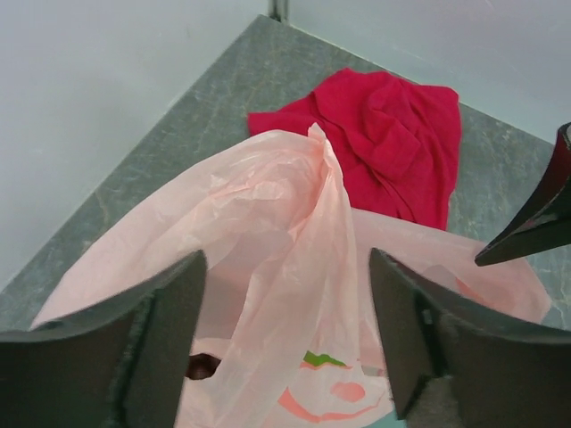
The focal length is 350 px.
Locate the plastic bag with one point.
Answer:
[294, 223]

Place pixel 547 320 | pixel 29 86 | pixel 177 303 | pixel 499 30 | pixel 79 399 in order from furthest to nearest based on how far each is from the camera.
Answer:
1. pixel 499 30
2. pixel 547 320
3. pixel 29 86
4. pixel 177 303
5. pixel 79 399

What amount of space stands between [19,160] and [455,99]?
0.571 m

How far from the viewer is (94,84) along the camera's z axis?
1.301 ft

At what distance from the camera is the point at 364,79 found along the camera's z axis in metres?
0.531

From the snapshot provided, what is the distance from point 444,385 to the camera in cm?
7.8

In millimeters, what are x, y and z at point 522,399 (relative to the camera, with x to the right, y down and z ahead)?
(37, 30, 55)

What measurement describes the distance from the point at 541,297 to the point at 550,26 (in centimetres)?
39.9

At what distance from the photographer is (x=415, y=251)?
271 mm

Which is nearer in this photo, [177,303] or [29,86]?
[177,303]

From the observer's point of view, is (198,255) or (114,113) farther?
(114,113)

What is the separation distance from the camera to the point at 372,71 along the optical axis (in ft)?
1.907

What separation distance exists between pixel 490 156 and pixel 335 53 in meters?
0.300

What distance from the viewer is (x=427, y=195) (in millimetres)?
471

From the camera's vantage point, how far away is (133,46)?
16.51 inches

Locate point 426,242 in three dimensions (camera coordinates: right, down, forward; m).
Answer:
(0.106, 0.021, 0.272)

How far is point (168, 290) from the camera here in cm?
10.3

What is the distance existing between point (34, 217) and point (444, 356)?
18.78 inches
